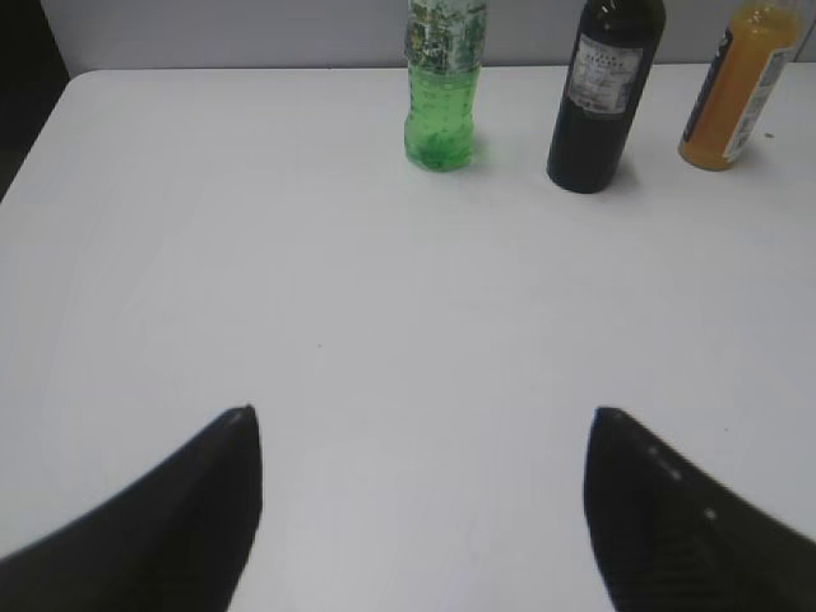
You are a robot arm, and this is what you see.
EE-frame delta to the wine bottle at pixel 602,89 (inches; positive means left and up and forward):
-5.1, 1.9, 14.3
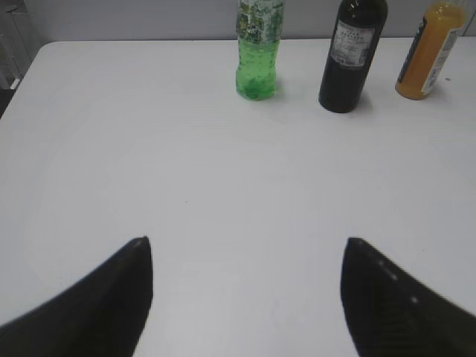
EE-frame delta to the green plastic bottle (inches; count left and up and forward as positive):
-0.8, 1.8, 15.8
